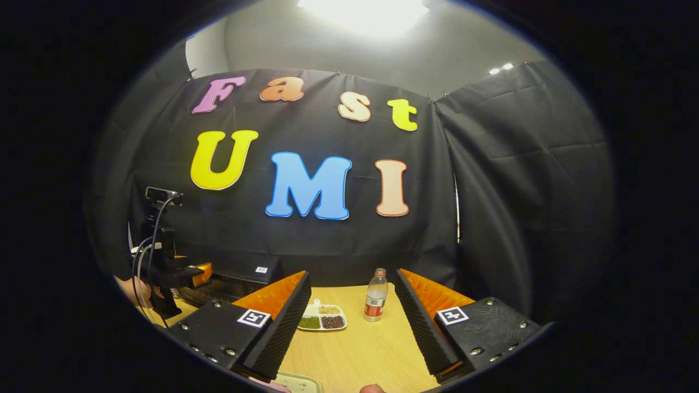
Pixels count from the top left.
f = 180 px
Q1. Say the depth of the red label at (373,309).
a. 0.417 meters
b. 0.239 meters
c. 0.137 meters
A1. a

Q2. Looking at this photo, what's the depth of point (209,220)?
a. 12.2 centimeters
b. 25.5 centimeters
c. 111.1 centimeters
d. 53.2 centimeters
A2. d

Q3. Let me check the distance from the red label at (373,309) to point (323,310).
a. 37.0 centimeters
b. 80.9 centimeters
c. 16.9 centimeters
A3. c

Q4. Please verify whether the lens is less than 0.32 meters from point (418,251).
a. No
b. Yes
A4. a

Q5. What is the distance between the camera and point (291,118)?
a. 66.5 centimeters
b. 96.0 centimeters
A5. a

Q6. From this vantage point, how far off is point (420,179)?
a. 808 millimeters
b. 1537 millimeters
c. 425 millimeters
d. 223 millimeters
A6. a

